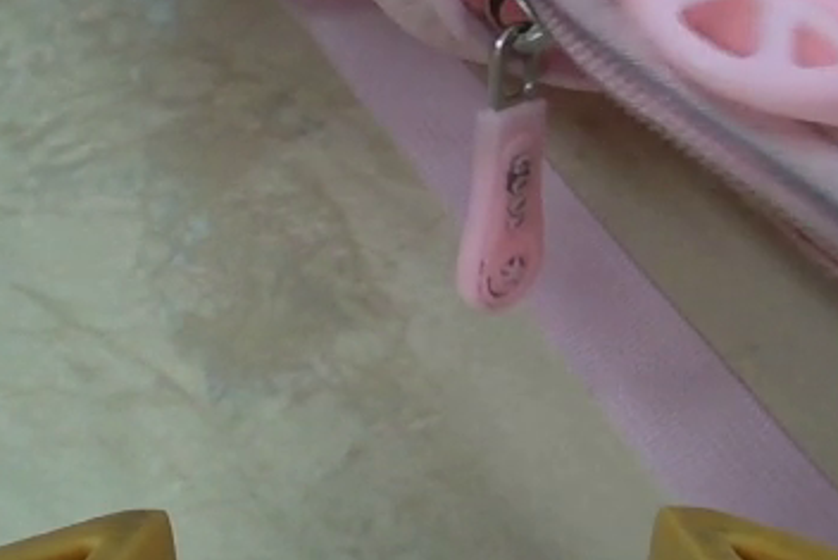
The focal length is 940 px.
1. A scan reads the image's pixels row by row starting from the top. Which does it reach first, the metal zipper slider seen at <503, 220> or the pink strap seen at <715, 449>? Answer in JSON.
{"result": "the metal zipper slider"}
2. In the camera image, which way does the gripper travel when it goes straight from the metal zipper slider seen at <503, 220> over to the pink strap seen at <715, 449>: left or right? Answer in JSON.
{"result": "right"}
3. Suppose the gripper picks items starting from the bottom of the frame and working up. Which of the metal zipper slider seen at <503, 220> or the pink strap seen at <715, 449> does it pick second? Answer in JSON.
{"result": "the metal zipper slider"}
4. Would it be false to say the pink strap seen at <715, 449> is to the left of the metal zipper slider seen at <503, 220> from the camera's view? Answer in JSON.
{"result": "yes"}
